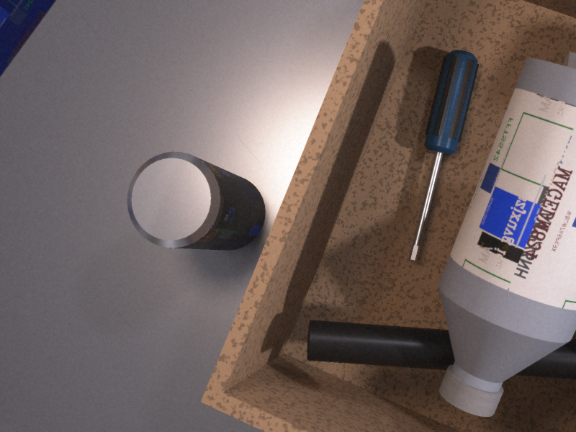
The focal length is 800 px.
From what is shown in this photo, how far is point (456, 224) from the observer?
53.7cm

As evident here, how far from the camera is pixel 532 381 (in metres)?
0.523

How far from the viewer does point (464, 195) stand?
537mm

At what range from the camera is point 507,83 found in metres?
0.536

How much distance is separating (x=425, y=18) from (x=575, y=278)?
247mm

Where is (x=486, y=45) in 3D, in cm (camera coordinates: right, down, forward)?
(13.4, -11.5, 54.0)

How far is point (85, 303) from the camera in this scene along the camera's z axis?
1.907ft

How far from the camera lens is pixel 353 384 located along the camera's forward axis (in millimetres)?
540

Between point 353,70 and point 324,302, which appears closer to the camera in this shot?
point 353,70

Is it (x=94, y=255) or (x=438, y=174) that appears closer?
(x=438, y=174)

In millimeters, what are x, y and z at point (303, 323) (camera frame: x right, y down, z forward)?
(11, 74, 550)

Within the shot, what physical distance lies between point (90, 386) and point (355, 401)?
20.4cm

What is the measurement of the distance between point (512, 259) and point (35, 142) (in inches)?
14.83

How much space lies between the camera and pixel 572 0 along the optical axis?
1.651 ft

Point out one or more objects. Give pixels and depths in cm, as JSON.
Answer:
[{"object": "can", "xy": [194, 204], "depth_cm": 43.2}, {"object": "bottle", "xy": [515, 245], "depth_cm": 36.5}, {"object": "screwdriver", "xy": [446, 124], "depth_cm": 51.9}]

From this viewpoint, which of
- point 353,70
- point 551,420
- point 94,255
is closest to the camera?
point 353,70

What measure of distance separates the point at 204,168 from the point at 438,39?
8.17 inches

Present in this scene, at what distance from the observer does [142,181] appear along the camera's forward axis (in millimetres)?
438
